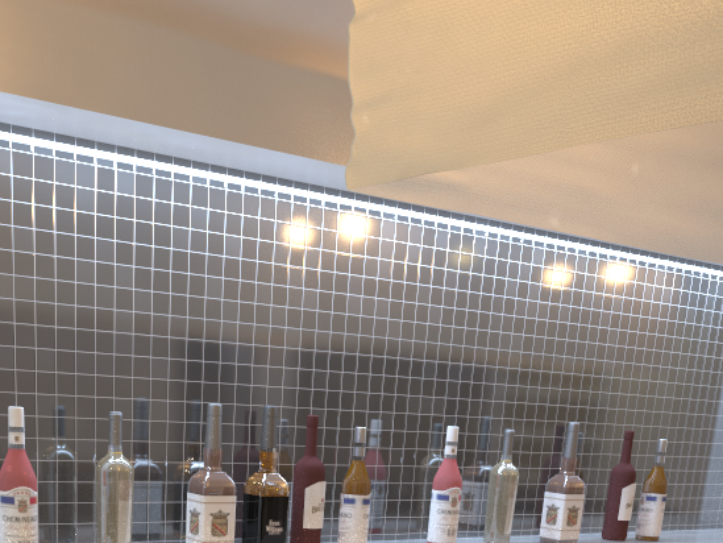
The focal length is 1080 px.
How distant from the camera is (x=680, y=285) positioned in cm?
212

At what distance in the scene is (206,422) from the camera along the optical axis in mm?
1489

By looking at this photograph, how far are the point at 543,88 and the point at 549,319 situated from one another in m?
1.32

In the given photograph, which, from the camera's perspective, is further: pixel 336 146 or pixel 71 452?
pixel 336 146

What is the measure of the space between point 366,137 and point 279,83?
0.72 metres

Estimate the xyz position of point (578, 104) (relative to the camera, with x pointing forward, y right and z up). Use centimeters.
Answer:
(60, 10, 7)

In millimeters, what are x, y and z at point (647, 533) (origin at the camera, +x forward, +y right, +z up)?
(1916, 504, -428)

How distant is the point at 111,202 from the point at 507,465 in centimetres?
70

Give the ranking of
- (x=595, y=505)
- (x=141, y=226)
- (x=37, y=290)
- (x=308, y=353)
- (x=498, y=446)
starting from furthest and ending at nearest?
(x=595, y=505)
(x=498, y=446)
(x=308, y=353)
(x=141, y=226)
(x=37, y=290)

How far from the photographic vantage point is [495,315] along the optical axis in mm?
1831

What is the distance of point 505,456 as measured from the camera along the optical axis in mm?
1724

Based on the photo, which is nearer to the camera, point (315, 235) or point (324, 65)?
point (324, 65)

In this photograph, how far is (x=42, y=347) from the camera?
135cm

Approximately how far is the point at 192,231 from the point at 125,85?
24 cm

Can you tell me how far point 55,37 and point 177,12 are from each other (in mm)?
146

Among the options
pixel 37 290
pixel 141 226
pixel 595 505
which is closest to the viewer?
pixel 37 290

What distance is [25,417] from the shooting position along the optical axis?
133cm

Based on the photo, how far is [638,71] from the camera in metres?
0.57

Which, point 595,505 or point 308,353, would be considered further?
point 595,505

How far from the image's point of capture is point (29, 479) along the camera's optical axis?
122 cm

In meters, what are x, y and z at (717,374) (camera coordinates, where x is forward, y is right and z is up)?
(2.20, 0.67, -0.19)

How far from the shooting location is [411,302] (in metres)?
1.72

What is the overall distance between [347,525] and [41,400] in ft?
1.45
